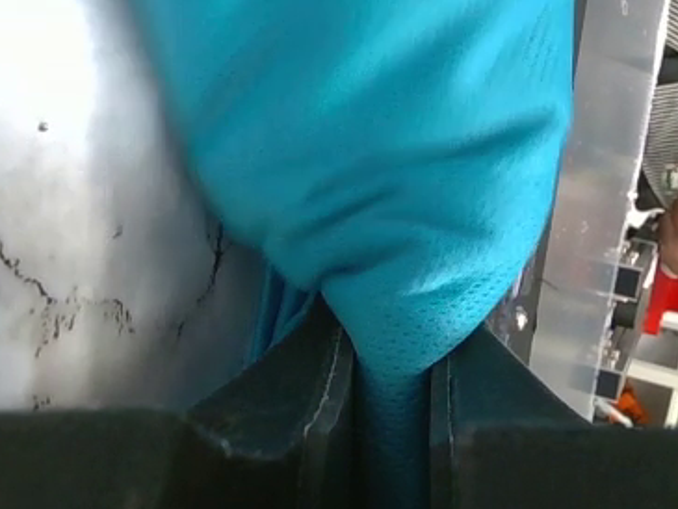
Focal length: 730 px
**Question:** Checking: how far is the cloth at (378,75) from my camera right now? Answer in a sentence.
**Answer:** The cloth at (378,75) lies at roughly 0.097 metres from the camera.

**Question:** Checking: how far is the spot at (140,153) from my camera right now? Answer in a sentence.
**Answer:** The spot at (140,153) lies at roughly 0.106 metres from the camera.

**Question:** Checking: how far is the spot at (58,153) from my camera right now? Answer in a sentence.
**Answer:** The spot at (58,153) lies at roughly 0.094 metres from the camera.

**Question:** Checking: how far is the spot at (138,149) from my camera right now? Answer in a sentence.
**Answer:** The spot at (138,149) lies at roughly 0.106 metres from the camera.

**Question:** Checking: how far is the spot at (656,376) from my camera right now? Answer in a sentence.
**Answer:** The spot at (656,376) lies at roughly 1.947 metres from the camera.

